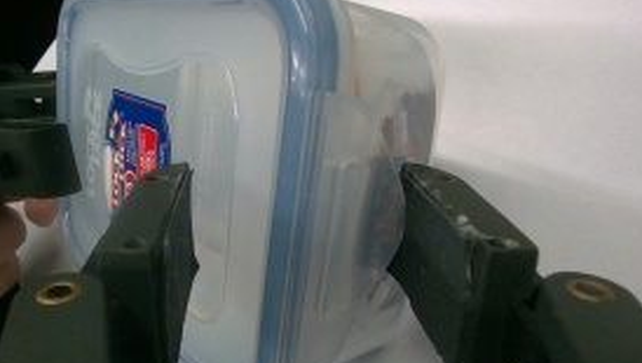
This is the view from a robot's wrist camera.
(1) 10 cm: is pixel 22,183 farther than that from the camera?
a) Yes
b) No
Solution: a)
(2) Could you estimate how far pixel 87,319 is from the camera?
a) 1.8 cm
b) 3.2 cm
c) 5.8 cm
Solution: c)
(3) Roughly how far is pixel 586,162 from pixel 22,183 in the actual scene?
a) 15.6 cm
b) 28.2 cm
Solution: a)
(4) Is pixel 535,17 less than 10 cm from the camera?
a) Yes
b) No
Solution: b)
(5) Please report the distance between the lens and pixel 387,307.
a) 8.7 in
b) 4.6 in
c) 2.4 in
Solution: b)
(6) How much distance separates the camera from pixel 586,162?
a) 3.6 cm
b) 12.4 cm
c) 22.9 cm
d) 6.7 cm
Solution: b)
